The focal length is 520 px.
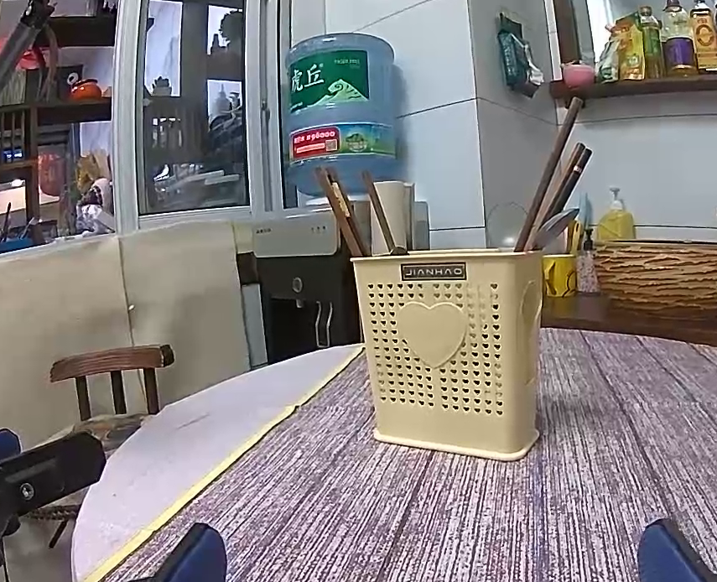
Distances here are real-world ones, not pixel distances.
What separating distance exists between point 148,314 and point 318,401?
700 mm

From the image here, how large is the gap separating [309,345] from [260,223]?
31.3 centimetres

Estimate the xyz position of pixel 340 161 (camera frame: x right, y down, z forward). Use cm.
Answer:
(-4.4, -28.8, 112.2)

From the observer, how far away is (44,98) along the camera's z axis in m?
1.05

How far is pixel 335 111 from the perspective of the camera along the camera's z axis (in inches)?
43.37

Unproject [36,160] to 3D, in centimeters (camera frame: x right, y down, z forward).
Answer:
(-77.1, -33.9, 103.3)

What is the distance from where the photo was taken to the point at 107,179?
114.7 centimetres

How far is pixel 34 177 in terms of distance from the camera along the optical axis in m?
1.04

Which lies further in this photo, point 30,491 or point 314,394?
point 314,394

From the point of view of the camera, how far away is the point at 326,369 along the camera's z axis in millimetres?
683

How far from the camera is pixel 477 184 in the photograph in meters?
1.12

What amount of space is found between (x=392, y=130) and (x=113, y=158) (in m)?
0.65

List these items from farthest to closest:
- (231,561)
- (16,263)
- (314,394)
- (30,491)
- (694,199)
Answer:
(694,199)
(16,263)
(314,394)
(231,561)
(30,491)

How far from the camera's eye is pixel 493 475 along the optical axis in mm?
336

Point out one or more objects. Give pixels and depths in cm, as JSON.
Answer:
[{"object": "chopsticks", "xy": [553, 190], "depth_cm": 38.7}]

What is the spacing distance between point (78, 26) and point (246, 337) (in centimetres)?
97.1

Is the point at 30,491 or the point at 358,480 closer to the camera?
the point at 30,491

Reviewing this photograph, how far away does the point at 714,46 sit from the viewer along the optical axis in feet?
3.02
